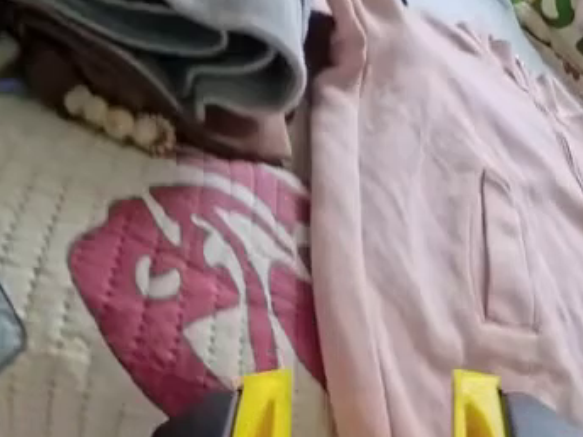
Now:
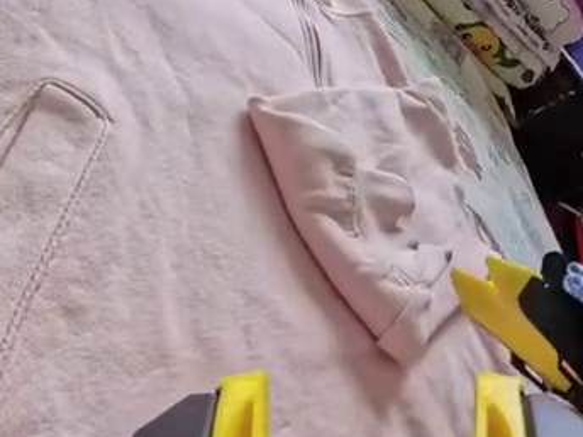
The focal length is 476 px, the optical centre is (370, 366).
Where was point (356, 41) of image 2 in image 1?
[581, 140]
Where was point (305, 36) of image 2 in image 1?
[558, 141]
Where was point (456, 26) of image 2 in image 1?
out of view
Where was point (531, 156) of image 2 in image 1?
out of view
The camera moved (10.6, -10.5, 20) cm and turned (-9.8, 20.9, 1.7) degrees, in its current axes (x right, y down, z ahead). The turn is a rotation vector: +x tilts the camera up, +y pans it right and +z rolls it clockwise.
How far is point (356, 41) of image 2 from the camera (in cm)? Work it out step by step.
Same point in image 1: (581, 140)
Lens distortion: too large to triangulate
Depth by eye ≈ 56.5 cm
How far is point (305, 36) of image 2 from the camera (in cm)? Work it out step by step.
Same point in image 1: (558, 141)
Lens distortion: too large to triangulate
Depth by eye ≈ 43.4 cm
